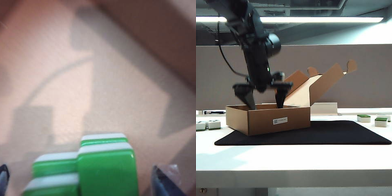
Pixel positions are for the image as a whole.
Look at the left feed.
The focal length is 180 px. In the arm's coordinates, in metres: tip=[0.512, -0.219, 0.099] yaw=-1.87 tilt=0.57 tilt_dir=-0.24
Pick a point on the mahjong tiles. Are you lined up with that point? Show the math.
Mahjong tiles: at (98, 167)
Where the gripper would land: (79, 171)
Gap right in the picture ~ 0.010 m
Gap up in the picture ~ 0.002 m
Picture right, in the arm's axes = (cos(yaw), sin(yaw)) = (cos(-1.87), sin(-1.87)) = (-0.295, -0.956)
Picture up, in the arm's axes = (-sin(yaw), cos(yaw)) = (0.956, -0.295)
Move = gap right * picture right + gap up * picture up = 0.010 * (-0.295, -0.956) + 0.002 * (0.956, -0.295) = (-0.001, -0.010) m
Goal = tip + move = (0.512, -0.219) + (-0.001, -0.010) = (0.511, -0.229) m
Length of the move = sqrt((-0.001)**2 + (-0.010)**2) = 0.010 m
Lined up (within 0.02 m)? 0.010 < 0.02, so yes
